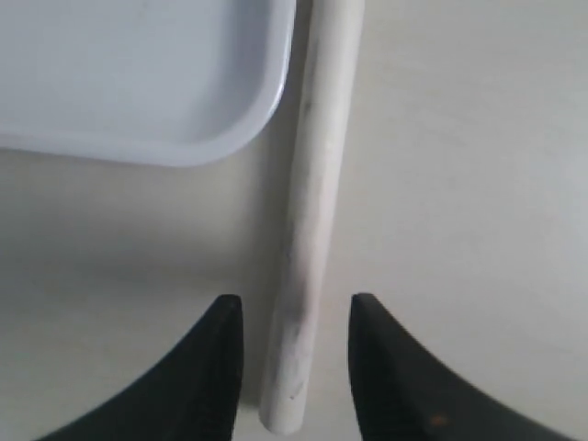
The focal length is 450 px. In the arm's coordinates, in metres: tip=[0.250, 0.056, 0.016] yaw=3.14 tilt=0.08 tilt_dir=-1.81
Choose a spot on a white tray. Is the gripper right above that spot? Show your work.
White tray: at (148, 82)
Going straight down, the gripper lands at: (296, 302)
Offset right in the picture ~ -0.043 m
Offset up in the picture ~ 0.062 m
Picture right, in the arm's axes = (cos(yaw), sin(yaw)) = (cos(3.14), sin(3.14)) = (-1.000, 0.002)
Picture up, in the arm's axes = (-sin(yaw), cos(yaw)) = (-0.002, -1.000)
Move = offset right * picture right + offset up * picture up = -0.043 * (-1.000, 0.002) + 0.062 * (-0.002, -1.000) = (0.043, -0.062) m
New position = tip + move = (0.250, 0.056) + (0.043, -0.062) = (0.293, -0.006) m
Distance to move = sqrt(0.043**2 + (-0.062)**2) = 0.075 m
Lined up (within 0.02 m)? 0.075 >= 0.02, so no
